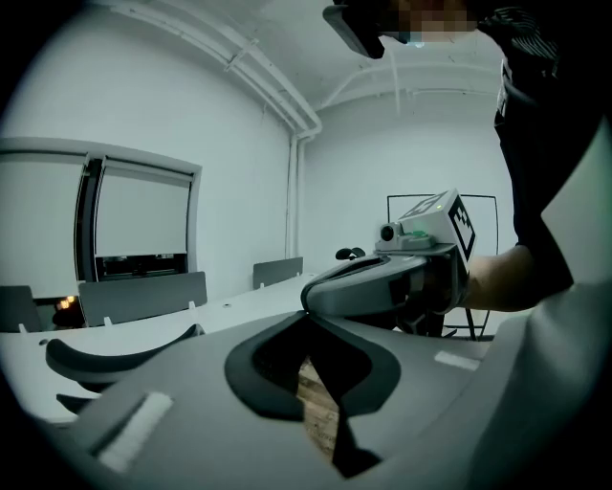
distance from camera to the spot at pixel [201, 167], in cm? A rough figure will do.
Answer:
Approximately 90 centimetres
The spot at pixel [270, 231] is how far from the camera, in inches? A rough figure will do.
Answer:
Approximately 63 inches
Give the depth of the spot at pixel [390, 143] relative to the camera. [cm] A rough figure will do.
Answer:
Approximately 151 centimetres
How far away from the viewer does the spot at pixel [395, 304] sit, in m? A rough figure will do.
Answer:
Approximately 0.10 metres
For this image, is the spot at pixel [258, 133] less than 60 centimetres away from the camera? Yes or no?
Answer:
No
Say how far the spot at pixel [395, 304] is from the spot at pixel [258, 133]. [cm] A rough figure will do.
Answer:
Approximately 190 centimetres
